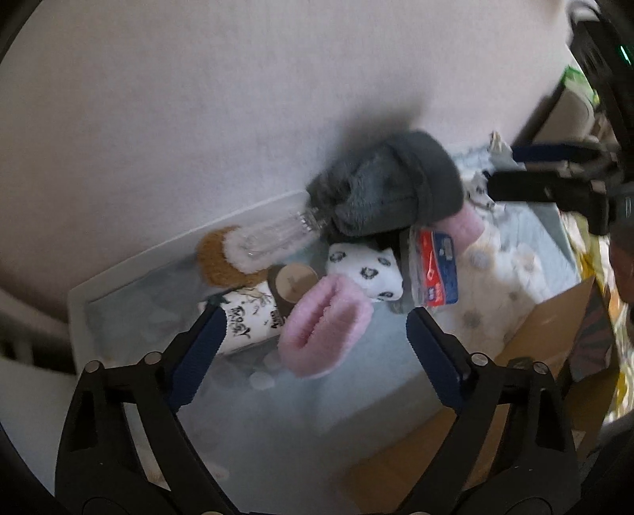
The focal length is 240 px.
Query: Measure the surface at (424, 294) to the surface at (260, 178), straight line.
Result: 15.5 cm
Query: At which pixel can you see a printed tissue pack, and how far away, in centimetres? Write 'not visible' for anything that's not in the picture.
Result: (249, 321), 16.7 cm
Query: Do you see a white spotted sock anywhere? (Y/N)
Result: Y
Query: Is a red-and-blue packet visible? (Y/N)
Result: Y
